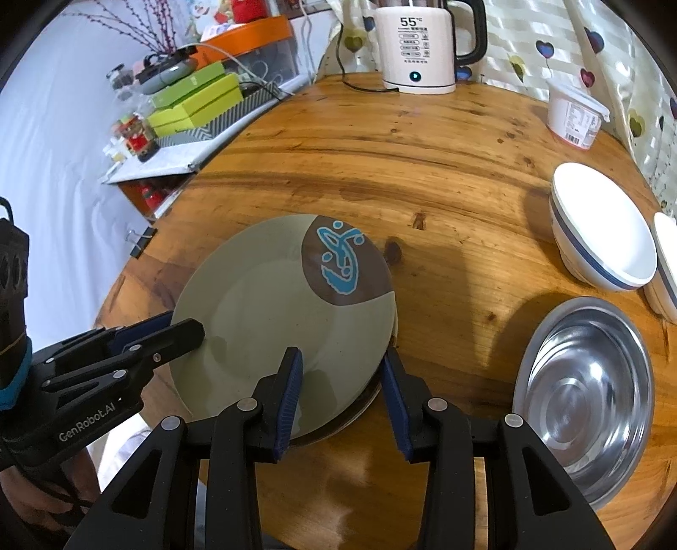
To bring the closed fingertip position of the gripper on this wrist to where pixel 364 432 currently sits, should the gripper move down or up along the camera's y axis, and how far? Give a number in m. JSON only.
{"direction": "down", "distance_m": 0.048}

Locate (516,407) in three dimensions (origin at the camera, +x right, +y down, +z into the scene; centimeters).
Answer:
(8.2, 5.5, 8.9)

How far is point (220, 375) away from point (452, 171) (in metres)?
0.269

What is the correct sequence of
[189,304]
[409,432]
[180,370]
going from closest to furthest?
1. [409,432]
2. [180,370]
3. [189,304]

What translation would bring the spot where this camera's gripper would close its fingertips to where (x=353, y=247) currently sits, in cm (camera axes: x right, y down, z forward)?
(0.8, -6.0, 2.3)

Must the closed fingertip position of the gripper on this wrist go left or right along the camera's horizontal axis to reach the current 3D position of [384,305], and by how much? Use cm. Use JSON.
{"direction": "right", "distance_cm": 2.2}

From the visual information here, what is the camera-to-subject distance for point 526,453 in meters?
0.049

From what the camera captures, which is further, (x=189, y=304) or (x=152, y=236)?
(x=152, y=236)

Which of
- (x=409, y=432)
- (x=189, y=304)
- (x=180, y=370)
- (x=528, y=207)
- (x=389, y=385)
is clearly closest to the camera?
(x=409, y=432)

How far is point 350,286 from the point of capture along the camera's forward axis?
0.144m

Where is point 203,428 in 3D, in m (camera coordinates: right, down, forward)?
(-0.044, 0.046, 0.068)

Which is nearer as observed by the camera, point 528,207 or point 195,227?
point 528,207

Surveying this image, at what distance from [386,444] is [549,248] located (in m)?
0.197

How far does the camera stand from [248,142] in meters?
0.353

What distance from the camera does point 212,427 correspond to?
69 mm

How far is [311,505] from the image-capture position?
11.5cm

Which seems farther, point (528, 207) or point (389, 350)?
point (528, 207)

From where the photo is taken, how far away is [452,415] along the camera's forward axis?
0.224 feet

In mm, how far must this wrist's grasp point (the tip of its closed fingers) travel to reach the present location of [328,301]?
34

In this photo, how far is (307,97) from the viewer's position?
423 mm

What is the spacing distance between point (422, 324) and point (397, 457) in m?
0.084

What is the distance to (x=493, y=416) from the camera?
120 millimetres

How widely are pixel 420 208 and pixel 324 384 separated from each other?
16.5cm

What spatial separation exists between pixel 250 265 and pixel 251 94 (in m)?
0.548

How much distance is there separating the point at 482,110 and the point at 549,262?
0.304 meters

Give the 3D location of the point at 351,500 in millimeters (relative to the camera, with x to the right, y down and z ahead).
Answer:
(8, 123, 113)

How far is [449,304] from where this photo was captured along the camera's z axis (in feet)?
0.534
